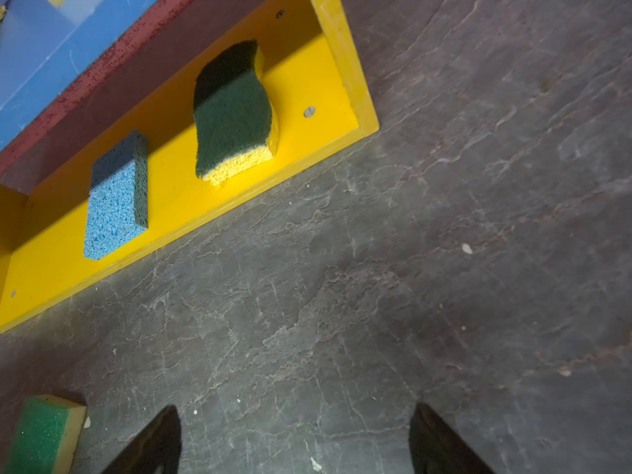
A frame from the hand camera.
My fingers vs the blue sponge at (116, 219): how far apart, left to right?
17.0 centimeters left
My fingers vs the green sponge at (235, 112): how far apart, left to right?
4.5 centimeters left
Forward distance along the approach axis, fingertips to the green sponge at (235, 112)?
19.1 centimeters
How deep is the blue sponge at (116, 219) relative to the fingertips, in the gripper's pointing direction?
20.9 centimeters
